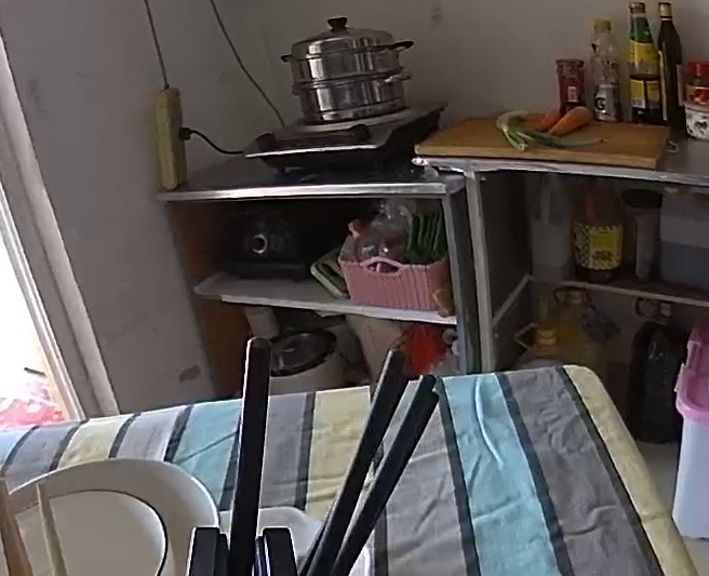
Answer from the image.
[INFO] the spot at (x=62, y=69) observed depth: 1.28 meters
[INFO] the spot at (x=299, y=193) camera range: 1.32 meters
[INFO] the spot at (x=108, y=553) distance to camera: 0.30 meters
